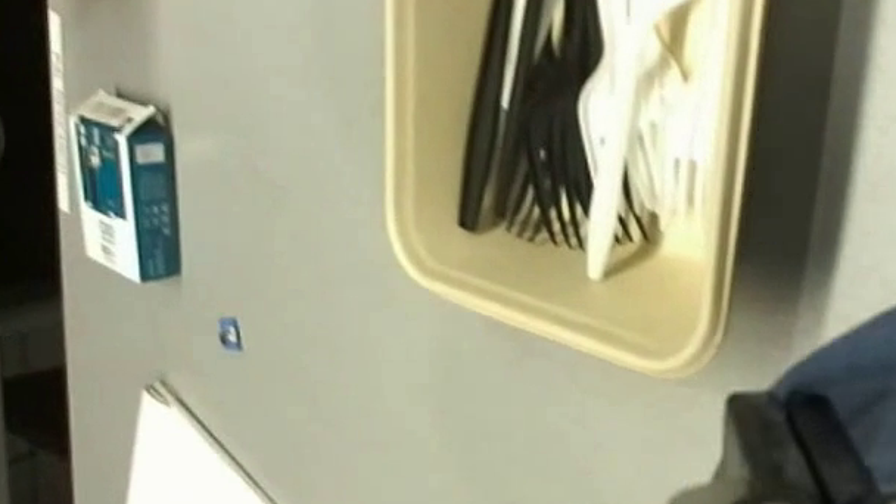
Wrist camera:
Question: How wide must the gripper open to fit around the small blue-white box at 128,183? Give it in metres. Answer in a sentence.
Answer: To fit around the small blue-white box at 128,183, the fingers should spread 0.058 metres.

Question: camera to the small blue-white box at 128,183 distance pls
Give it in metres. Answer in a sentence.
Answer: From the viewpoint of this photo, the small blue-white box at 128,183 is 0.594 metres away.

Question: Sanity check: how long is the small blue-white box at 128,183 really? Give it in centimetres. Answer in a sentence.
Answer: A ruler laid along the small blue-white box at 128,183 would read about 10.3 centimetres.

